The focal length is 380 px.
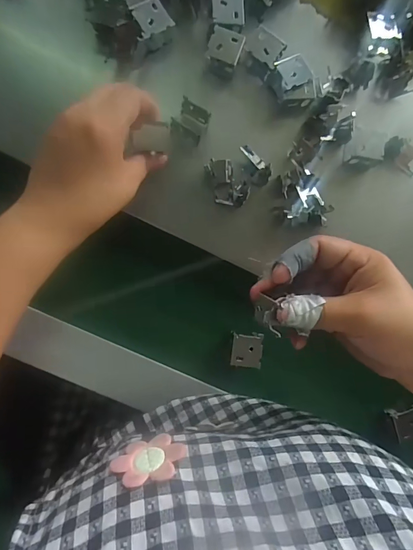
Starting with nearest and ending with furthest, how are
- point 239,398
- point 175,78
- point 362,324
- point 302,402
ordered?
point 362,324 → point 239,398 → point 175,78 → point 302,402

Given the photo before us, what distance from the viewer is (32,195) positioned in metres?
0.249

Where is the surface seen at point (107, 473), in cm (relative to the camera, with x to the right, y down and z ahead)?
(-5.6, 11.2, 21.6)

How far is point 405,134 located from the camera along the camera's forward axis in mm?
388

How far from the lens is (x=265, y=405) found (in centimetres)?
30.3

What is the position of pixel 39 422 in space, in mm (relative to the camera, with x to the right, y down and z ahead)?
(-188, 167, 430)

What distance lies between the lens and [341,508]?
19.5 cm

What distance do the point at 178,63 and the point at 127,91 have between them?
132 millimetres

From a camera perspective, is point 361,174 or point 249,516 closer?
point 249,516

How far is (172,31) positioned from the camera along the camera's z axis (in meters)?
0.360

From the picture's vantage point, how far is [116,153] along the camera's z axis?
0.255 meters

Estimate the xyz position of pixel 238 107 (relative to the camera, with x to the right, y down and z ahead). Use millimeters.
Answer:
(31, -164, 373)

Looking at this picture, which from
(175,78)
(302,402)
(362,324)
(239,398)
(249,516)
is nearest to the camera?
(249,516)

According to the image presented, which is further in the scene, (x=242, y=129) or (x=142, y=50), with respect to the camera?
(x=242, y=129)

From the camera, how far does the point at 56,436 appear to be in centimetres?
43.4

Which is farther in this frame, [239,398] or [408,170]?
[408,170]

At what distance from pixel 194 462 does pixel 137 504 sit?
0.040 meters

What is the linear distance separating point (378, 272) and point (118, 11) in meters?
0.306

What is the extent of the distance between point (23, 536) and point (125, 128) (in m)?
0.245

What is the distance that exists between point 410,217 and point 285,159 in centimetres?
14.8

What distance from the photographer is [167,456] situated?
21.7 cm

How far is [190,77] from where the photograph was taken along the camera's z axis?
367 millimetres

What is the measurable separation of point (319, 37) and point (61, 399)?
1.573 ft
